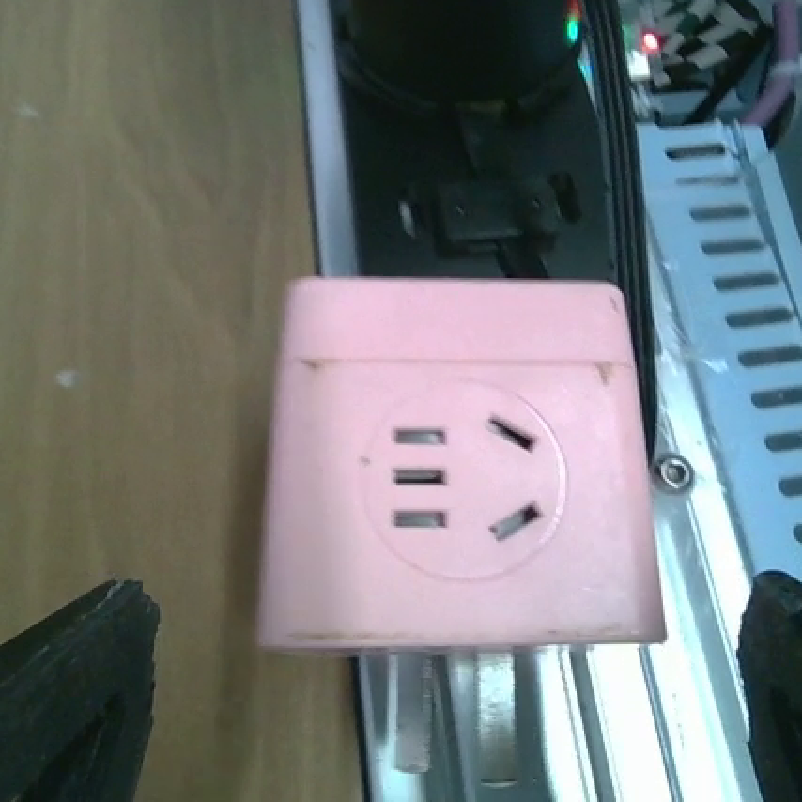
Set the gripper width for the pink cube socket: how wide is it in cm? Format: JSON
=> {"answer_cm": 5.8}
Work out how far the pink cube socket is from the camera's viewpoint. Report lengths in cm. Format: JSON
=> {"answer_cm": 11.0}
